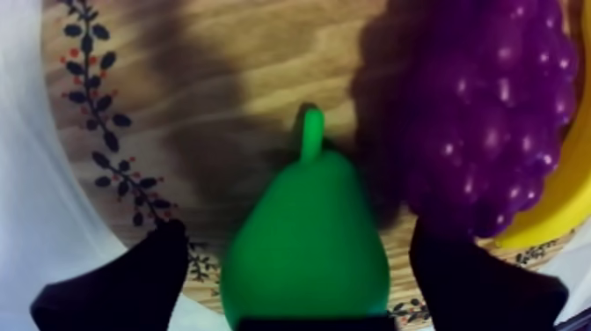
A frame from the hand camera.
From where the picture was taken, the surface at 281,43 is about 12.0 cm away.
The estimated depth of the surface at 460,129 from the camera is 9.2 cm.
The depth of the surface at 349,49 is 12.4 cm.
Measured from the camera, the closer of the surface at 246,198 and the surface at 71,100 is the surface at 71,100.
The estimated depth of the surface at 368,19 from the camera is 11.9 cm.
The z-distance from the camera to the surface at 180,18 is 10.8 cm.
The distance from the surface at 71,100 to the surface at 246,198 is 8.7 cm.
